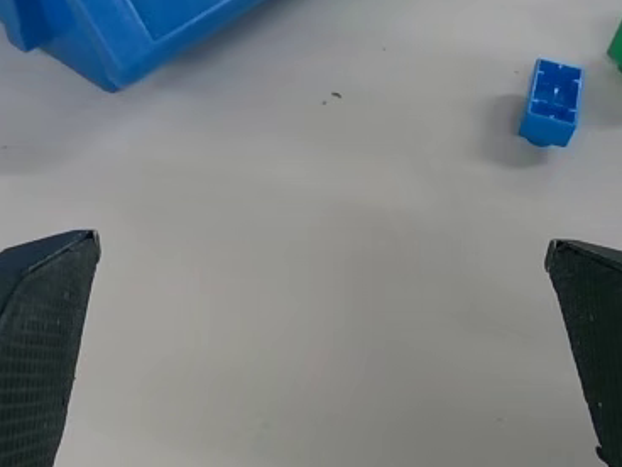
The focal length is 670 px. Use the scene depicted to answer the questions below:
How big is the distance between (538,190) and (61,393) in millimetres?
155

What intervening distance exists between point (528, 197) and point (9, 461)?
0.535ft

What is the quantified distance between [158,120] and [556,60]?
0.144 metres

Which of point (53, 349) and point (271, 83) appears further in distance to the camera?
point (271, 83)

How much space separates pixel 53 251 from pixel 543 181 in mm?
157

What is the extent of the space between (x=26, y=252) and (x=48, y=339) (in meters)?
0.011

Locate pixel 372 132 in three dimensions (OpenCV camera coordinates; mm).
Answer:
(19, -32, 209)

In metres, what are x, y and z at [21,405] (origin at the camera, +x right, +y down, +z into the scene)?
(-0.032, 0.019, 0.071)

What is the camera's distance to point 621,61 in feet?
0.784

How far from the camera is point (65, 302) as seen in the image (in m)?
0.086

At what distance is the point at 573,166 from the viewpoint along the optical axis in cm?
20.8

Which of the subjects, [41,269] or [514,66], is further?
[514,66]

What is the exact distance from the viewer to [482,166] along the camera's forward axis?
0.204 metres

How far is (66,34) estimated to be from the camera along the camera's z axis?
20.8 centimetres

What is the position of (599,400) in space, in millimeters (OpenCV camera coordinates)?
(38, 22, 91)

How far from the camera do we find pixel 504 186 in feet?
0.654

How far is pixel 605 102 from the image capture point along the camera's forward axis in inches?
9.05

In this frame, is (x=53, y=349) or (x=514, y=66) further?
(x=514, y=66)

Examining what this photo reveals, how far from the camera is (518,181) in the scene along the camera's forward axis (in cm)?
20.1

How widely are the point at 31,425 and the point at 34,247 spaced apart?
0.023 metres

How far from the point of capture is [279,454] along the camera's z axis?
0.137 metres
